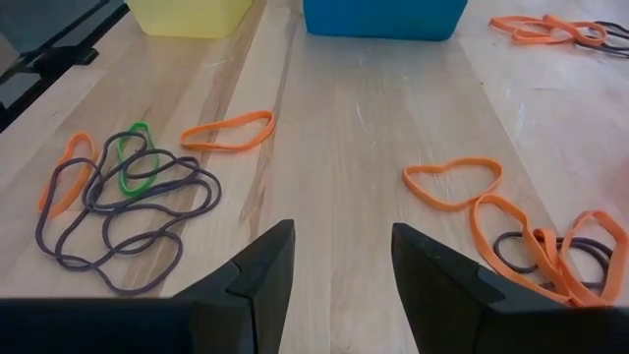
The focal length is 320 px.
TCP lateral offset to the yellow basket located at (198, 19): 0.143m left
measured fingertip distance to the blue basket located at (423, 20): 0.317m
the yellow basket located at (198, 19) offset from the jaw tips along pointing direction: 0.297m
